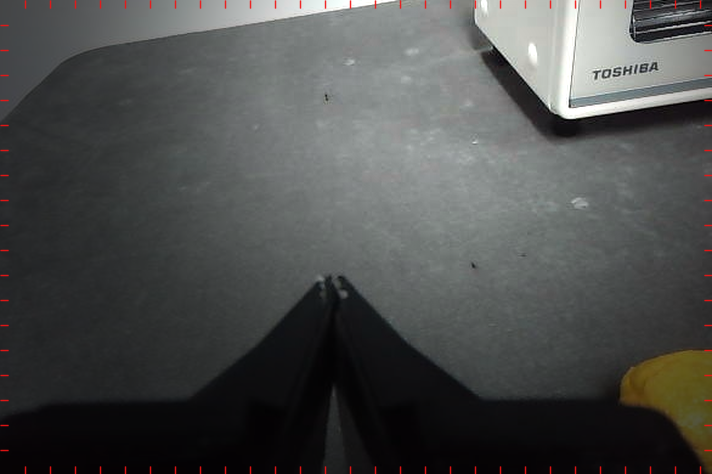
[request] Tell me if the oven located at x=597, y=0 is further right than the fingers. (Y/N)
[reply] Y
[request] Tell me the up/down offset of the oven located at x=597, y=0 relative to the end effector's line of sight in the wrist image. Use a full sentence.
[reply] The TCP, moving up or down in the tool frame to center on the oven located at x=597, y=0, needs to go 57 mm up.
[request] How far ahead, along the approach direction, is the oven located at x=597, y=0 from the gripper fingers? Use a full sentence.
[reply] The forward offset of the oven located at x=597, y=0 from the gripper's fingertips along the tool axis is 237 mm.
